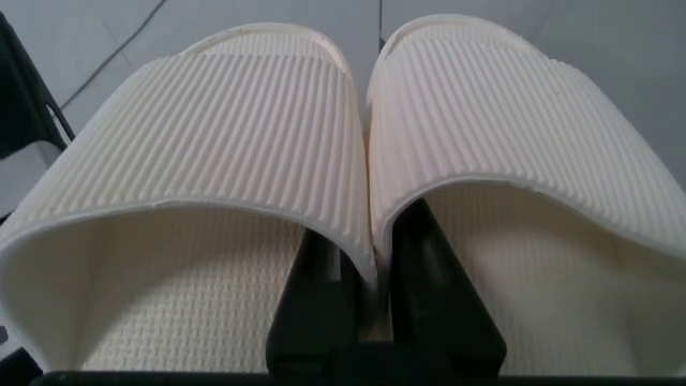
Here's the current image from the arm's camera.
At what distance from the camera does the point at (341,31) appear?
44.1 cm
